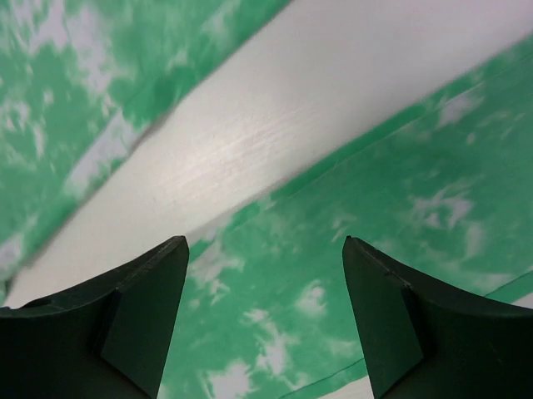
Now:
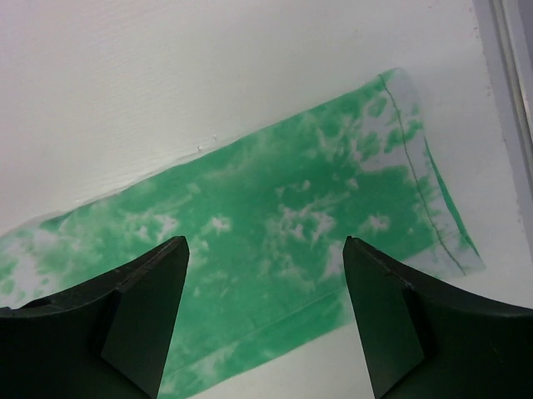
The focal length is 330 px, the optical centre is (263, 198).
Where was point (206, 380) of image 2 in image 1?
[214, 53]
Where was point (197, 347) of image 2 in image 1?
[197, 14]
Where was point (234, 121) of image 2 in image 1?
out of view
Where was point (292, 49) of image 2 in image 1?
out of view
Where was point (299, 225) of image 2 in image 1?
out of view
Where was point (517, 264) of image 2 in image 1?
out of view
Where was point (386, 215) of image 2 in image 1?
out of view
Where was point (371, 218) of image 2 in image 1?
out of view
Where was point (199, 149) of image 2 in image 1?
out of view
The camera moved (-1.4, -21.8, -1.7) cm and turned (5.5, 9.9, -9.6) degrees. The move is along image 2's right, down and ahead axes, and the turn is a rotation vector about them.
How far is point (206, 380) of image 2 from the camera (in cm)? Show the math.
Match in image 1: (214, 53)
Lens distortion: small
Corrected for the turn = (214, 53) rotated by (-5.5, -9.9, 9.6) degrees = (180, 74)
Shift in y = 74 - 380 = -306 px
Pixels from centre = 74 - 198 = -124 px
Depth = (focal length * move down - pixels from centre * move ahead) / shift = (330 * (-21.8) - (-124) * (-1.7)) / (-306) = (-7194 - 210.8) / (-306) = -7404.8 / (-306) = 24.2 cm
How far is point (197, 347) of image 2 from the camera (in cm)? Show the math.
Match in image 1: (197, 14)
Lens distortion: small
Corrected for the turn = (197, 14) rotated by (-5.5, -9.9, 9.6) degrees = (170, 34)
Shift in y = 34 - 347 = -313 px
Pixels from centre = 34 - 198 = -164 px
Depth = (focal length * move down - pixels from centre * move ahead) / shift = (330 * (-21.8) - (-164) * (-1.7)) / (-313) = (-7194 - 278.8) / (-313) = -7472.8 / (-313) = 23.9 cm
